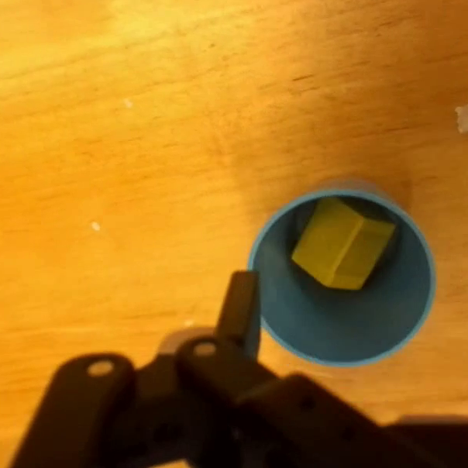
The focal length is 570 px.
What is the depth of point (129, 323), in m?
0.352
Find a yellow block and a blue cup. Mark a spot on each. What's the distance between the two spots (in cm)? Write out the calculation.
Yellow block: pixel (339, 246), depth ≈ 28.5 cm
Blue cup: pixel (352, 332), depth ≈ 27.0 cm
Offset in the image plane ≈ 4.1 cm
Depth offset = 28.5 - 27.0 = 1.5 cm
Distance = sqrt(offset in the image plane^2 + depth offset^2) = sqrt(4.1^2 + 1.5^2) = 4.4 cm
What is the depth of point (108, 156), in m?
0.321
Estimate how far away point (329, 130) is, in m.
0.305
